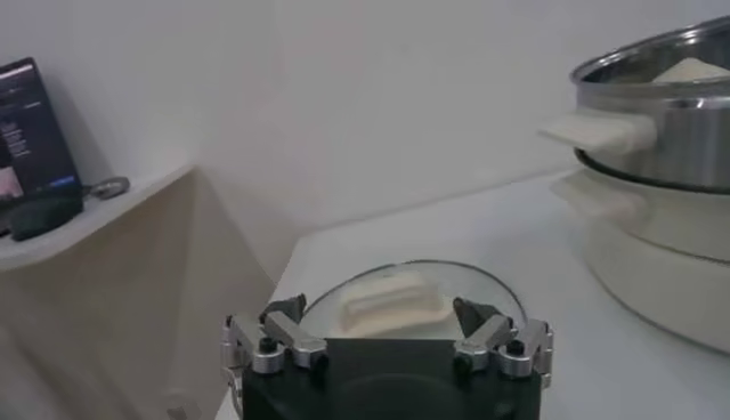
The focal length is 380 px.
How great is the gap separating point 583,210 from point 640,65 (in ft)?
0.713

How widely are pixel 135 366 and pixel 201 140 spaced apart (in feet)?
2.218

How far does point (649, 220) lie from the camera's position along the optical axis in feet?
0.936

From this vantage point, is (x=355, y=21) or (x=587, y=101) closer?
(x=587, y=101)

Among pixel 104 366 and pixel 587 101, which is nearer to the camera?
pixel 587 101

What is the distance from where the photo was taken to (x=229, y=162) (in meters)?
0.739

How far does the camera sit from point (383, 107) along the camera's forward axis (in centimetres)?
67.1

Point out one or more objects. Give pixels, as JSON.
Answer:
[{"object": "glass lid", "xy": [394, 299]}]

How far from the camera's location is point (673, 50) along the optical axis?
1.285ft

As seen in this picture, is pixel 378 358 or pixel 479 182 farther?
pixel 479 182

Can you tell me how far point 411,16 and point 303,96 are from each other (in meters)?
0.226

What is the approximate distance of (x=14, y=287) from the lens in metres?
0.922

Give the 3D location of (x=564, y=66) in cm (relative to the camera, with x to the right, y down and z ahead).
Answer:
(32.6, -23.9, 61.6)

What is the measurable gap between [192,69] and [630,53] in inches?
26.28

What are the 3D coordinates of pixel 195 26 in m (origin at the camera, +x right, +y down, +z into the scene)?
(-0.299, -0.322, 0.648)

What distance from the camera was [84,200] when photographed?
61.1 cm

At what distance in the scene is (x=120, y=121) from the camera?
0.729 metres

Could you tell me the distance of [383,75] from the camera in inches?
25.61
